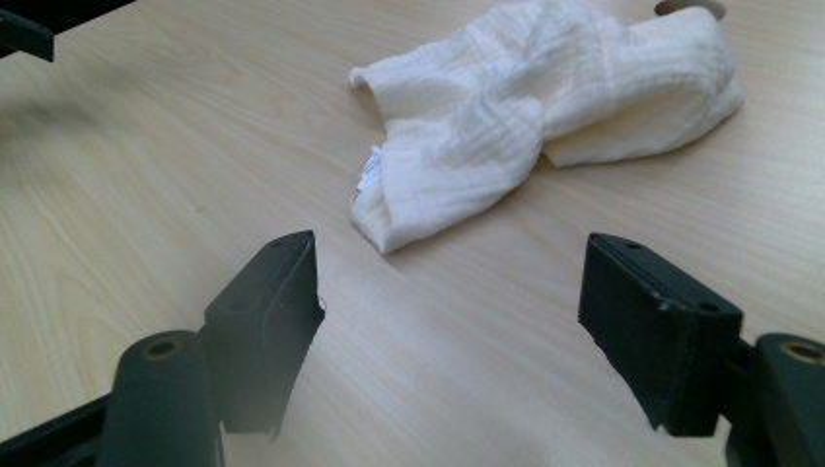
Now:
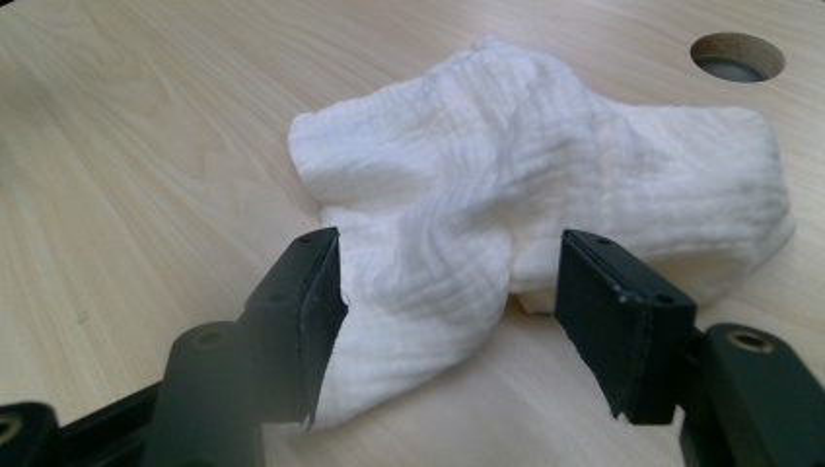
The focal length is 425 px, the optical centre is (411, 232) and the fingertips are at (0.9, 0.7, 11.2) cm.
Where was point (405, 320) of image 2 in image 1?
[467, 169]
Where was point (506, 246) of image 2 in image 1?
[538, 104]
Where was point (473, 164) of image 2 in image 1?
[502, 74]
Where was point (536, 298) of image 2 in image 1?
[559, 152]
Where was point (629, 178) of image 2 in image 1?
[620, 45]
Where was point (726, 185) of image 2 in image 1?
[687, 44]
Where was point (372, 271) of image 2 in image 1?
[436, 144]
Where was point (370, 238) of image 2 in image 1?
[428, 133]
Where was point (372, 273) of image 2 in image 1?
[437, 144]
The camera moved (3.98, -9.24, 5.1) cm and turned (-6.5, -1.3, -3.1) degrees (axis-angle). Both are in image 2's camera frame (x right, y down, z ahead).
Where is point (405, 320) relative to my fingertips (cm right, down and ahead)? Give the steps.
In image 1: (467, 169)
Lens distortion: small
Corrected for the turn = (467, 169) rotated by (6.5, 1.3, 3.1) degrees = (483, 122)
Shift in y = 122 - 320 = -198 px
Pixels from centre = 122 - 232 = -110 px
Depth = (focal length * move down - pixels from centre * move ahead) / shift = (425 * (-9.24) - (-110) * 5.1) / (-198) = (-3927 - (-561)) / (-198) = -3366 / (-198) = 17.0 cm
Right of the camera = (x - centre x) * depth / focal length = (405 - 411) * 17.0 / 425 = -0.2 cm
Down from the camera = (y - centre y) * depth / focal length = (320 - 232) * 17.0 / 425 = 3.5 cm
From the fingertips = (right, down, depth) - fingertips = (-0.2, 3.5, 17.0) - (0.9, 0.7, 11.2) = (-1.1, 2.8, 5.8) cm
Is that point where the fingertips would close? no
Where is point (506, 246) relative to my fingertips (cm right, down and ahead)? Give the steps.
In image 1: (538, 104)
Lens distortion: small
Corrected for the turn = (538, 104) rotated by (6.5, 1.3, 3.1) degrees = (563, 56)
Shift in y = 56 - 246 = -190 px
Pixels from centre = 56 - 232 = -176 px
Depth = (focal length * move down - pixels from centre * move ahead) / shift = (425 * (-9.24) - (-176) * 5.1) / (-190) = (-3927 - (-897.6)) / (-190) = -3029.4 / (-190) = 15.9 cm
Right of the camera = (x - centre x) * depth / focal length = (506 - 411) * 15.9 / 425 = 3.6 cm
Down from the camera = (y - centre y) * depth / focal length = (246 - 232) * 15.9 / 425 = 0.5 cm
From the fingertips = (right, down, depth) - fingertips = (3.6, 0.5, 15.9) - (0.9, 0.7, 11.2) = (2.7, -0.2, 4.7) cm
Is that point where the fingertips would close? no
